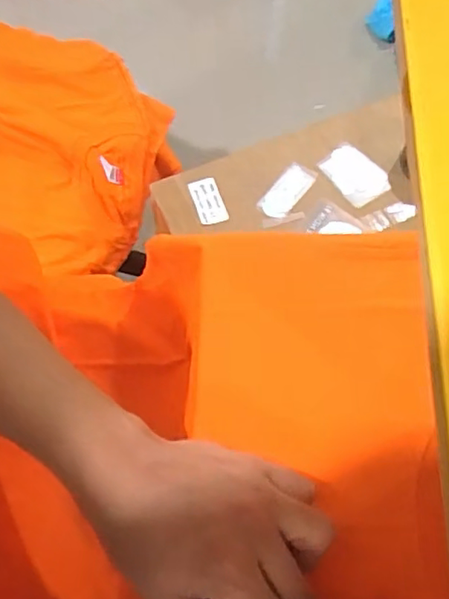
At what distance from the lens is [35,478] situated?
0.470m

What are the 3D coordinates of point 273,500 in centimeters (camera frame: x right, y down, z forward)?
(2.6, 10.6, 31.1)

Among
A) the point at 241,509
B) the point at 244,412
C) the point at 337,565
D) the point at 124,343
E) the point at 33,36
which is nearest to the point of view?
the point at 241,509

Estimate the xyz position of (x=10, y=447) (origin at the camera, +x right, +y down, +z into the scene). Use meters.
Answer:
(-0.170, 0.117, 0.471)

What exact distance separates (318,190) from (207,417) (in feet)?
1.375

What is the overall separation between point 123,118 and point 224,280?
558 millimetres

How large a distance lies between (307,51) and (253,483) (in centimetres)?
191.9

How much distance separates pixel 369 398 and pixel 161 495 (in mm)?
150

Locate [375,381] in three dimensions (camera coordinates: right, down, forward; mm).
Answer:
(100, 54, 384)

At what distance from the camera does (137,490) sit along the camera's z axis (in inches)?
12.21

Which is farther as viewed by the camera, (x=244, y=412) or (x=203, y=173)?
(x=203, y=173)

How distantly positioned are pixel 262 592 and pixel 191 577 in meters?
0.036

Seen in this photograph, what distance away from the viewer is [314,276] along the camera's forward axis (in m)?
0.402

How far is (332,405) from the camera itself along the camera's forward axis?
375 millimetres

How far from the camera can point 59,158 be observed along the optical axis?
2.790ft

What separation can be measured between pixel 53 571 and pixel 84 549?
0.090 ft

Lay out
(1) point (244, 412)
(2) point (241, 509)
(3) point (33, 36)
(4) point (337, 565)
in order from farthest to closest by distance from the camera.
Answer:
(3) point (33, 36) > (1) point (244, 412) > (4) point (337, 565) > (2) point (241, 509)

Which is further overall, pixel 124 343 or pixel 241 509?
pixel 124 343

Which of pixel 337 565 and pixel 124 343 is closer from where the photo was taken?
pixel 337 565

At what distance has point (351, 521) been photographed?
1.139ft

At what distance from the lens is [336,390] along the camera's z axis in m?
0.379

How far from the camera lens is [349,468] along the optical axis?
358mm

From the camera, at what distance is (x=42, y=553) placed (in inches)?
18.15
